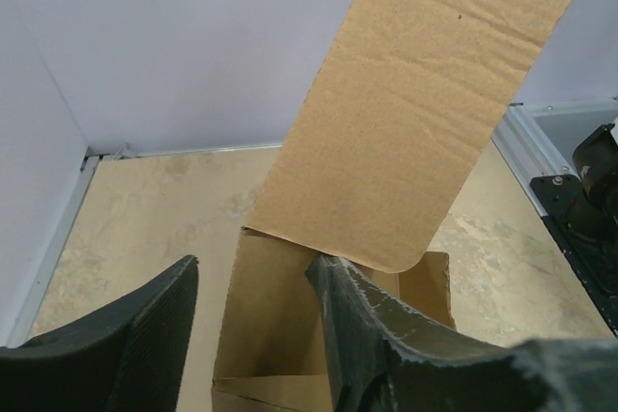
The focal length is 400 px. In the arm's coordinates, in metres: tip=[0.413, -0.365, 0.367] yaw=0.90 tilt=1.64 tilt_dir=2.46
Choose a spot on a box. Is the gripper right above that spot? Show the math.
Box: at (445, 29)
Spot straight below the gripper: (263, 259)
Offset right in the image ~ 0.062 m
Offset up in the image ~ 0.028 m
Image right, in the arm's axes = (cos(yaw), sin(yaw)) = (cos(0.90), sin(0.90)) = (0.622, 0.783)
Image up, in the arm's axes = (-sin(yaw), cos(yaw)) = (-0.783, 0.622)
Move = offset right * image right + offset up * image up = 0.062 * (0.622, 0.783) + 0.028 * (-0.783, 0.622) = (0.017, 0.066) m
New position = tip + move = (0.413, -0.365) + (0.017, 0.066) = (0.430, -0.299) m
Distance to move = sqrt(0.017**2 + 0.066**2) = 0.068 m
Lined up (within 0.02 m)? 0.068 >= 0.02, so no
